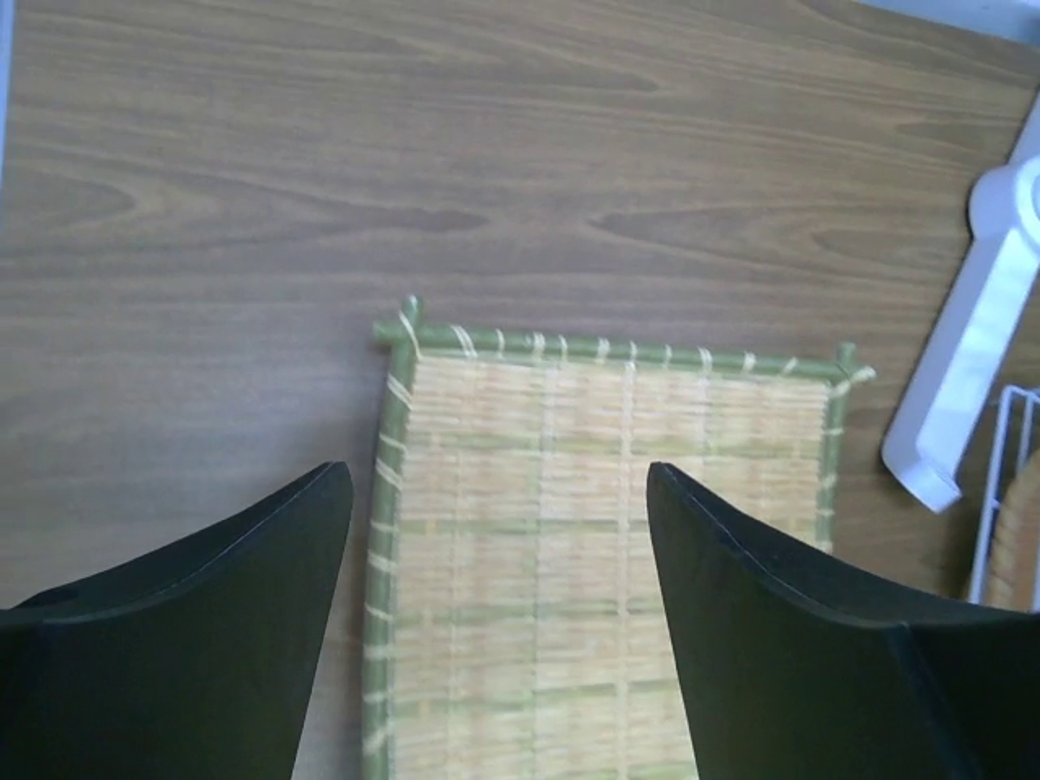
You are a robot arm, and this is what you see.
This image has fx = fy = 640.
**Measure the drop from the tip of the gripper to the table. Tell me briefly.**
The drop is 0.115 metres.

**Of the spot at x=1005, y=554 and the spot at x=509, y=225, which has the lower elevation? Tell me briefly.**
It's the spot at x=509, y=225.

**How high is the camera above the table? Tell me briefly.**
It's 0.260 metres up.

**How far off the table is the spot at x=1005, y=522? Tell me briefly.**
Its height is 0.032 metres.

